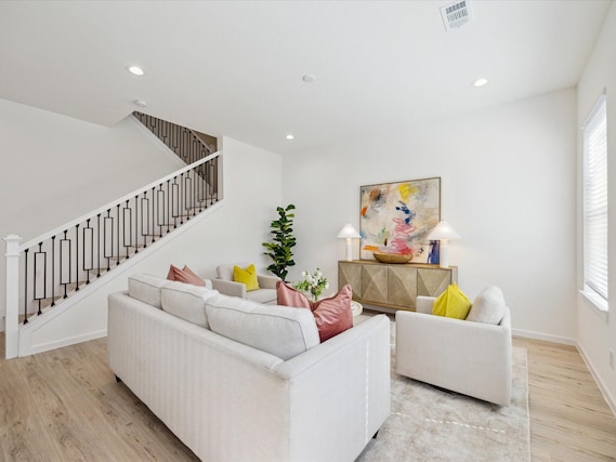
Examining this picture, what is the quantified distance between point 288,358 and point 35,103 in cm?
488

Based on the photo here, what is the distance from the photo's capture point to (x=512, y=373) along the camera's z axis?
262 cm

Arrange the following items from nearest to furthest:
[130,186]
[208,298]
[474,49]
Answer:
1. [208,298]
2. [474,49]
3. [130,186]

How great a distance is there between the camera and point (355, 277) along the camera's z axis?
4.53 meters

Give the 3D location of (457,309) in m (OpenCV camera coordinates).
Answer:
(1.17, 0.62, 2.28)

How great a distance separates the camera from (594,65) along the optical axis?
253 cm

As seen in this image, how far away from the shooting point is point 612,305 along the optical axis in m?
2.10

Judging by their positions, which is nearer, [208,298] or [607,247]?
[208,298]

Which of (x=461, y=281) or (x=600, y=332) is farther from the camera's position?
(x=461, y=281)

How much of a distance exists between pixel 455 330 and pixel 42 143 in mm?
5593

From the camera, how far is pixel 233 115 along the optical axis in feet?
13.4

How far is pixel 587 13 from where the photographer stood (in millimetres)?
2170

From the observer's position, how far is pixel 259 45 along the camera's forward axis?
256 centimetres

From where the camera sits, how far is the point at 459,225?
13.1 feet

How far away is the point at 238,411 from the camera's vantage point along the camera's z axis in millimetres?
1282

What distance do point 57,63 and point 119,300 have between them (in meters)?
2.48

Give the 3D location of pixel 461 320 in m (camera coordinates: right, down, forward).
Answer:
(1.17, 0.68, 2.20)

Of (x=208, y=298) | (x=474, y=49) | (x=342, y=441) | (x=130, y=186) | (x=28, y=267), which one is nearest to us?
(x=342, y=441)

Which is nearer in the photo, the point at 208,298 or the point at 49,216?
the point at 208,298

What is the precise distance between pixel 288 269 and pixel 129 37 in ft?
14.4

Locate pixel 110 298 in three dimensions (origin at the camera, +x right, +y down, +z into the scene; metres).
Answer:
(-1.63, 0.55, 2.41)

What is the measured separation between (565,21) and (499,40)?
1.42ft

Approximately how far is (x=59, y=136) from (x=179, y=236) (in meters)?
2.22
